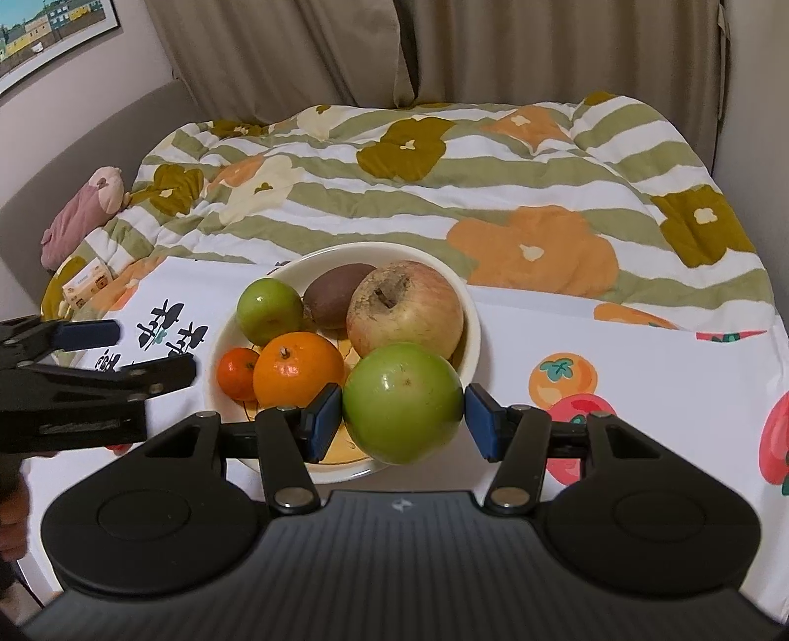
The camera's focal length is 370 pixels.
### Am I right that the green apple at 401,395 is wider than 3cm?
Yes

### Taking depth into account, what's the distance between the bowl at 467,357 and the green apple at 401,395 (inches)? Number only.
3.9

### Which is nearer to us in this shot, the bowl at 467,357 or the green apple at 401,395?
green apple

